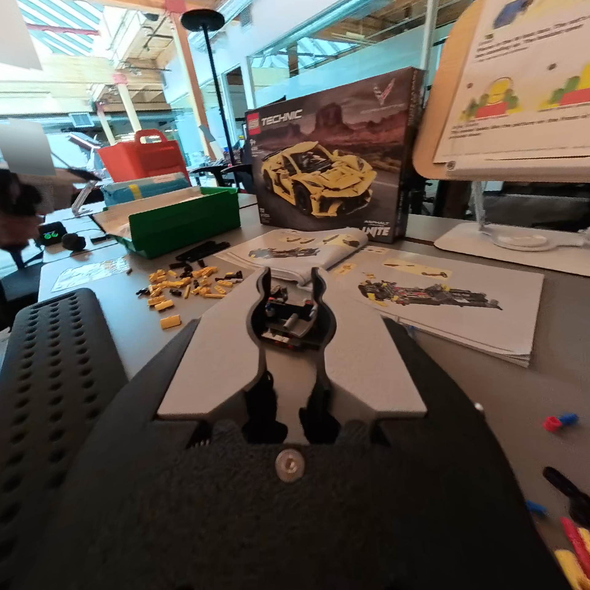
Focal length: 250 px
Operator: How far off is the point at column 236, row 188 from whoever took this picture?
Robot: From the look of it, the point at column 236, row 188 is 26.3 in from the camera.
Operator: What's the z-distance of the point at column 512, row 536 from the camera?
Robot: The point at column 512, row 536 lies at roughly 1.7 in from the camera.
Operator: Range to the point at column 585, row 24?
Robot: The distance between the camera and the point at column 585, row 24 comes out to 10.8 in.
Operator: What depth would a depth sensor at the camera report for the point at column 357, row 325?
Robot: The point at column 357, row 325 appears at a camera distance of 3.6 in.
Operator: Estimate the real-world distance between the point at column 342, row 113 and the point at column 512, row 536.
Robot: As the crow flies, the point at column 342, row 113 to the point at column 512, row 536 is 21.1 in.
